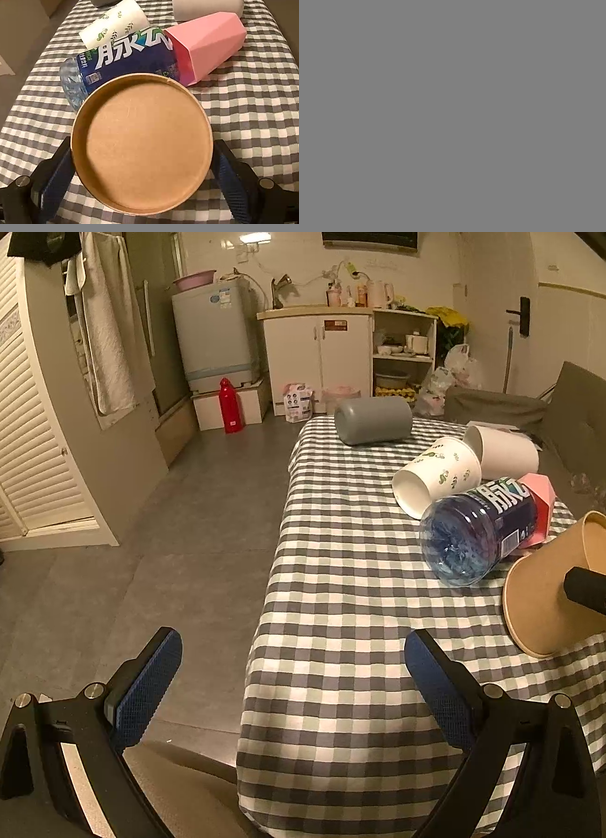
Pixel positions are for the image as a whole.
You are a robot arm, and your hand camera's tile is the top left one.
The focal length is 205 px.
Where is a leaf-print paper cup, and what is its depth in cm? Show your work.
Location: (115, 22)
Opposite edges: (81, 39), (142, 9)
Apparent span = √((142 - 81)² + (39 - 9)²) = 68 px
Physical span ≈ 8.1 cm
Depth = focal length · physical span / apparent span = 205 · 8.1 / 68 = 24.4 cm
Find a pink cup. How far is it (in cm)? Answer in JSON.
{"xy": [205, 42], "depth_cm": 18.7}
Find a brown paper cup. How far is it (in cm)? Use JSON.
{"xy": [142, 145], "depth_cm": 10.2}
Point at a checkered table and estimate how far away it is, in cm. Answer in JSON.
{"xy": [251, 108], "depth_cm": 18.9}
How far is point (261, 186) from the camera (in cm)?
6.7
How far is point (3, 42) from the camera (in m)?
1.019
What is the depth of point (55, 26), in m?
1.405
